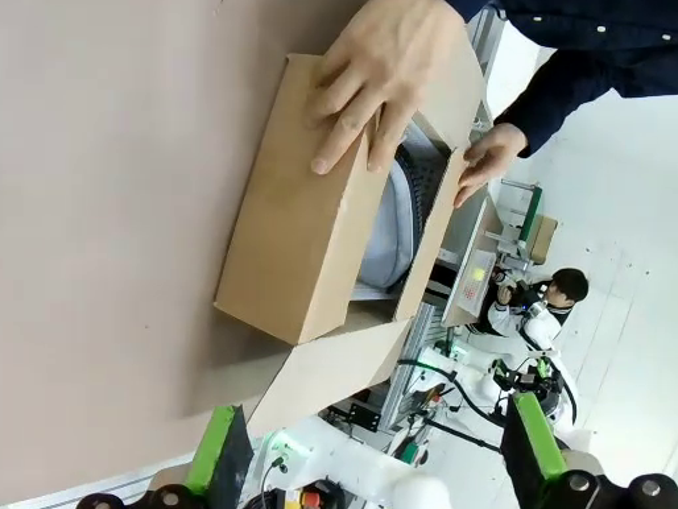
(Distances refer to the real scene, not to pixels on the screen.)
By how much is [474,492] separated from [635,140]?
2589 millimetres

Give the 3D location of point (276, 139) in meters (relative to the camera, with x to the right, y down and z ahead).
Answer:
(-0.057, -0.106, 0.429)

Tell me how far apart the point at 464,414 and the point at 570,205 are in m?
1.528

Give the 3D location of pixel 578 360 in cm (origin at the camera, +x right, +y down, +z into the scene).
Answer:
(154.3, 67.7, 277.0)

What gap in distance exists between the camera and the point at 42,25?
0.719 ft

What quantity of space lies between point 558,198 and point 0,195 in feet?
10.551

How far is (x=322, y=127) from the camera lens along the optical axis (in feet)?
1.339

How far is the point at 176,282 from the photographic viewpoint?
15.65 inches

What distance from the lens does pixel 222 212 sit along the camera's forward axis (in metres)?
0.422

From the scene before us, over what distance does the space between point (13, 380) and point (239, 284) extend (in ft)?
0.730

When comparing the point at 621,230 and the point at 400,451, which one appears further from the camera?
the point at 621,230

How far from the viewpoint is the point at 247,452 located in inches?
5.60

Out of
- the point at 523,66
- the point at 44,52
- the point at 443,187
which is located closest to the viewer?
the point at 44,52

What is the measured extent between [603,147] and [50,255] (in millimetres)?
3269

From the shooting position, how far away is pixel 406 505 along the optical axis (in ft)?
2.716

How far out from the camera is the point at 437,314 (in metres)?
2.021

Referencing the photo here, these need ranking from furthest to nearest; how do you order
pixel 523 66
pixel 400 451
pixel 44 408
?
1. pixel 400 451
2. pixel 523 66
3. pixel 44 408

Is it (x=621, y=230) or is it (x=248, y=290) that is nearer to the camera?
(x=248, y=290)

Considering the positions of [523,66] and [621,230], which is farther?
[621,230]

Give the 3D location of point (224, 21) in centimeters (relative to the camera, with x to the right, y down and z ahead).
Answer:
(-9.0, -18.5, 34.3)

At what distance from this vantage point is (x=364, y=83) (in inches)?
14.49

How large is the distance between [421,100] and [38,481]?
1.464ft

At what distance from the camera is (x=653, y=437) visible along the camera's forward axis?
8.096 feet
